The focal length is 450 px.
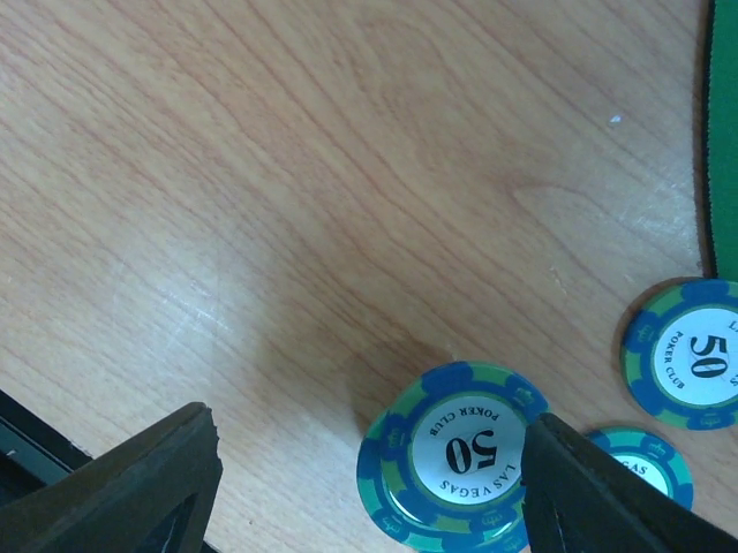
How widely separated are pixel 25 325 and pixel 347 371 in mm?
83

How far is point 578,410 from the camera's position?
0.391 feet

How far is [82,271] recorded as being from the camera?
11.3 centimetres

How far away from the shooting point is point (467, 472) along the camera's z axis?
10.0cm

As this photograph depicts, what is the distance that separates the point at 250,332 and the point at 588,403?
0.297 ft

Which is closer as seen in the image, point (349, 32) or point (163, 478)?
point (163, 478)

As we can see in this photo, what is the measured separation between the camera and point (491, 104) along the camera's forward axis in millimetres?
108

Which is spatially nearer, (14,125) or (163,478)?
(163,478)

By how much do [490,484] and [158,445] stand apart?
70 millimetres

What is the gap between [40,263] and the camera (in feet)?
0.37

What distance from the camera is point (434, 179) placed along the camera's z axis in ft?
0.36

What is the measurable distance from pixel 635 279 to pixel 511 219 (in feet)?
0.12

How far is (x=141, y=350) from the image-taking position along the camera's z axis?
0.380ft

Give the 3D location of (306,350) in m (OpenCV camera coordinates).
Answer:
(-0.016, 0.019, 0.116)

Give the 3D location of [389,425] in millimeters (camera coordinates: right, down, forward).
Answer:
(4, 33, 100)

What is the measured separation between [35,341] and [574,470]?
0.13 metres

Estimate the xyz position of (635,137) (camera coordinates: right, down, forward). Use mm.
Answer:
(65, -34, 109)

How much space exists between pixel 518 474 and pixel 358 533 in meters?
0.05

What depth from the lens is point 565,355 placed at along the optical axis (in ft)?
0.38

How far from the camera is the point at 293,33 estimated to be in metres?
0.11
